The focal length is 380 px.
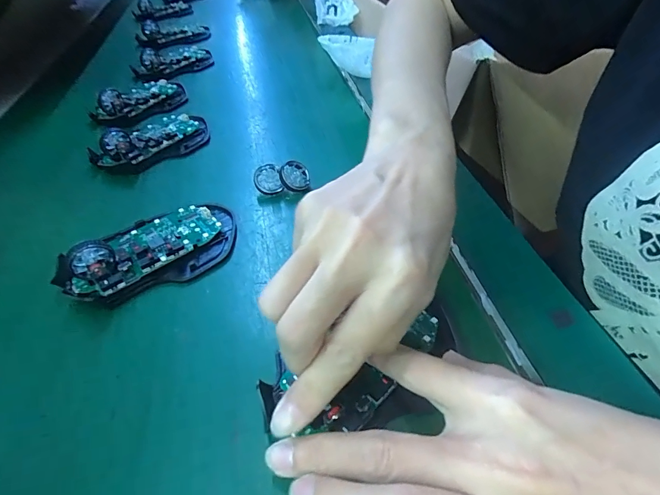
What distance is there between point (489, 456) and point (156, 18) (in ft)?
2.767

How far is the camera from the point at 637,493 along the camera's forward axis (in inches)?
4.25

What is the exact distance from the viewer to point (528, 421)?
123 mm

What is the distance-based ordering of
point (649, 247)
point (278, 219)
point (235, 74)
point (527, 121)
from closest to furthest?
point (649, 247) < point (278, 219) < point (527, 121) < point (235, 74)

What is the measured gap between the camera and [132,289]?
0.780ft

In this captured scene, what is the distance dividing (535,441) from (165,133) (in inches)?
14.90

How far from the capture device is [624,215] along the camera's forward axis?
182mm

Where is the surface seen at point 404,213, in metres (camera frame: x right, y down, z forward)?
(0.031, -0.014, 0.154)

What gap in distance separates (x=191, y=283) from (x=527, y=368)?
0.680 feet

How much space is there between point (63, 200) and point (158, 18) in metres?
0.455

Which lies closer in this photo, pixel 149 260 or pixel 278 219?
pixel 149 260

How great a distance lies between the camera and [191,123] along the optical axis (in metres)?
0.387

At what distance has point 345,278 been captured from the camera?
0.143 meters

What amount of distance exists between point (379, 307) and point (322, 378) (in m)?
0.037

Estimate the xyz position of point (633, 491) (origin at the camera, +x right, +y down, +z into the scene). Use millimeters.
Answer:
(87, 70, 108)

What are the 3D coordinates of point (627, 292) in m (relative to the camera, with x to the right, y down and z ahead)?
(0.149, 0.023, 0.189)

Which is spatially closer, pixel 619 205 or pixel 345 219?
pixel 345 219

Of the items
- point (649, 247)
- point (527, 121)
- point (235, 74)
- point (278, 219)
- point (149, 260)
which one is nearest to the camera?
point (649, 247)

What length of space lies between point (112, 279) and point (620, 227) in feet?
0.920

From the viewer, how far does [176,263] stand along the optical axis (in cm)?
25.2

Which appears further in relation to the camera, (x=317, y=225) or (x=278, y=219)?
(x=278, y=219)

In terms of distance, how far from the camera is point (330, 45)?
0.451m

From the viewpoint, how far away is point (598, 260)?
0.203m
